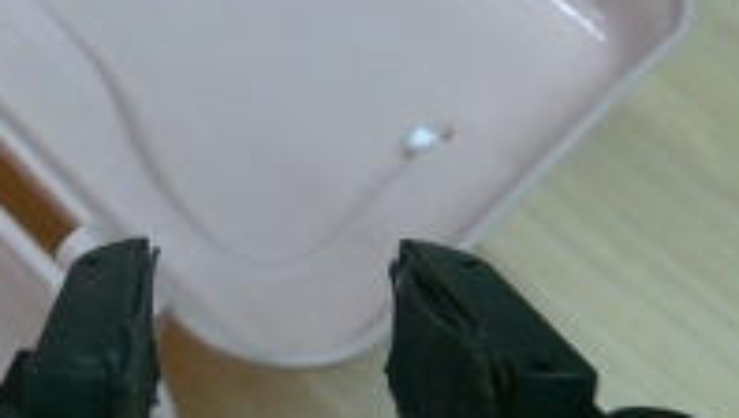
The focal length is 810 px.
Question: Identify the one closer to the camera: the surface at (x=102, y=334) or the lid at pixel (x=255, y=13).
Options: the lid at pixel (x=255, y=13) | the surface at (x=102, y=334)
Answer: the surface at (x=102, y=334)

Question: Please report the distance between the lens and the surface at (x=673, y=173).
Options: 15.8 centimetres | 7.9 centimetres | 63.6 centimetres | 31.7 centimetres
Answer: 31.7 centimetres

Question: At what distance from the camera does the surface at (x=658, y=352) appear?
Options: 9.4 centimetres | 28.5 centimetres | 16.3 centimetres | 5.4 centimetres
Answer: 28.5 centimetres

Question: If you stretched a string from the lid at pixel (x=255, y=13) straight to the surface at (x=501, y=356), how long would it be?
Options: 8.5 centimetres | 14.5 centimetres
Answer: 14.5 centimetres

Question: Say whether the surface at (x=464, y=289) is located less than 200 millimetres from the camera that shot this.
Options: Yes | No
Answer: Yes

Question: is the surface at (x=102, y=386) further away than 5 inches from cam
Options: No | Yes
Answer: No

